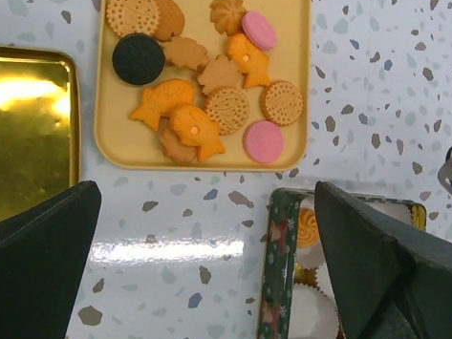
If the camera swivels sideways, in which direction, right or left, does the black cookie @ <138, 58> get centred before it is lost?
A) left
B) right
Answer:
A
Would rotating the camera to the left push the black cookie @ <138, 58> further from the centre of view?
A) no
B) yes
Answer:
A
